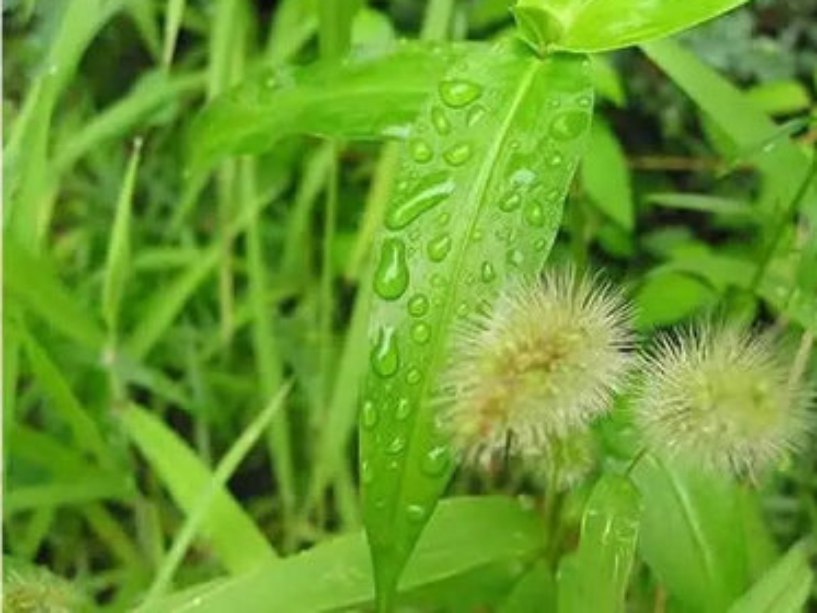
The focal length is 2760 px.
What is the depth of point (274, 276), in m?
0.54
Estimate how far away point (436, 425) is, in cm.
34.3
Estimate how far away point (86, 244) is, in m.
0.54
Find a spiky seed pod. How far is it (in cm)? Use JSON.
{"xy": [535, 366], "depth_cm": 33.3}
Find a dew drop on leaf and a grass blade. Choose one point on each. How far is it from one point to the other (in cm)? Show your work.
Dew drop on leaf: pixel (390, 270), depth ≈ 35.3 cm
Grass blade: pixel (191, 487), depth ≈ 44.1 cm
Difference across the image ≈ 4.9 cm
Depth difference = 44.1 − 35.3 = 8.8 cm
Straight-line distance = √(difference across the image² + depth difference²) = √(4.9² + 8.8²) = 10.1 cm
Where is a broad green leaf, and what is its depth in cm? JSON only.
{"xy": [456, 259], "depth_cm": 35.2}
